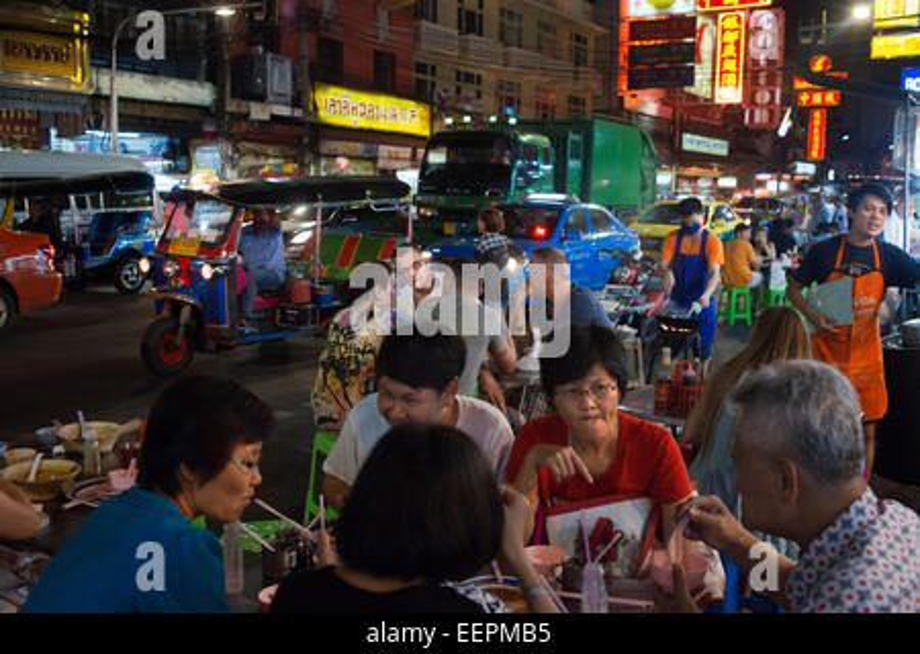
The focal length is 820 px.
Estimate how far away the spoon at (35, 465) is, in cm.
370.0
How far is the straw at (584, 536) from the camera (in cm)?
276.0
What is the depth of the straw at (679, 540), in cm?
265.8
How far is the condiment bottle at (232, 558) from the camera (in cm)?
280.3
